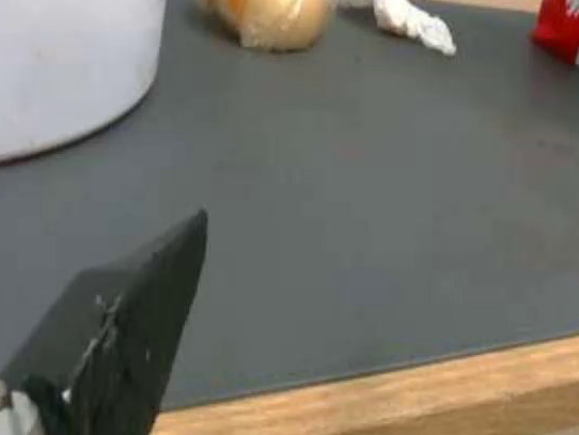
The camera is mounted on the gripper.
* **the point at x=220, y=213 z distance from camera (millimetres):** 215
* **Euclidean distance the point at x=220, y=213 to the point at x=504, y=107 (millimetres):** 226
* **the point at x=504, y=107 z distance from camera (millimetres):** 346
